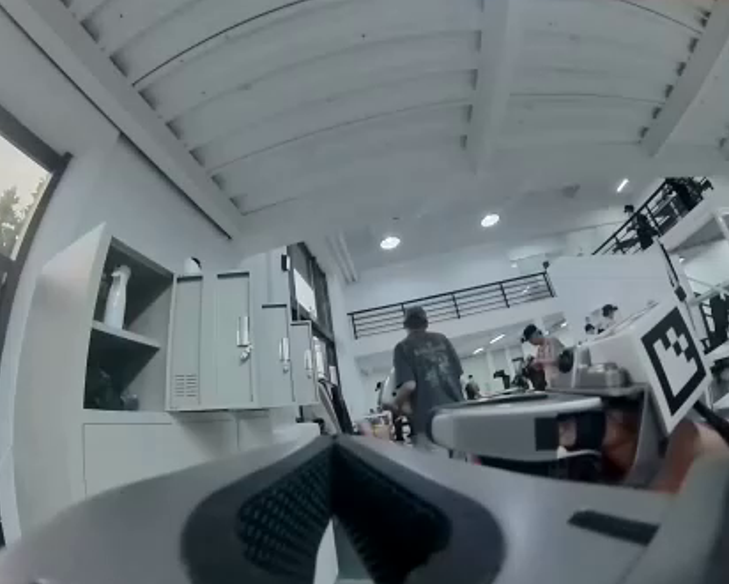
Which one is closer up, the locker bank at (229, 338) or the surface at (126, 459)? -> the surface at (126, 459)
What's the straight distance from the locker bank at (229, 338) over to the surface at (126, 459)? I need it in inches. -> approx. 16.1 in
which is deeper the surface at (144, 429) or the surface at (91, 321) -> the surface at (144, 429)
